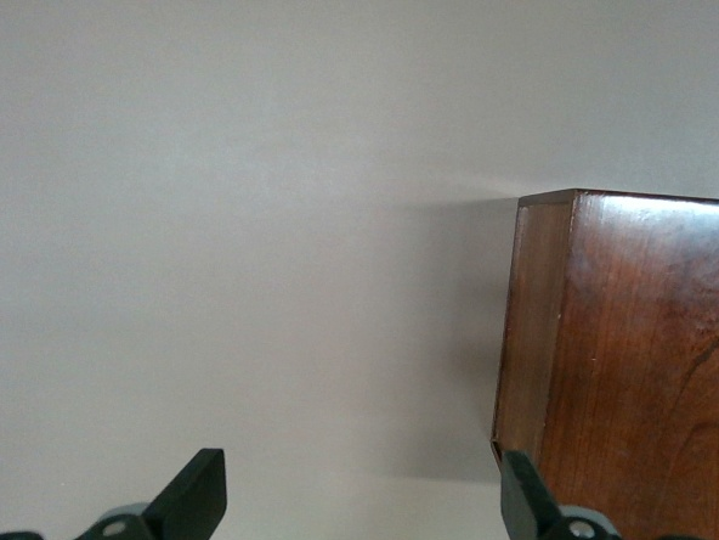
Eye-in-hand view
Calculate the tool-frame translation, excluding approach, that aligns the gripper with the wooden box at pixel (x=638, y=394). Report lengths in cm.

23.9 cm to the right, 5.2 cm down

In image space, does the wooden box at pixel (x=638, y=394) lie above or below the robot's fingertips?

above

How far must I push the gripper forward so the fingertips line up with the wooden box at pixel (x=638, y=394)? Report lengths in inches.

~10.6 in

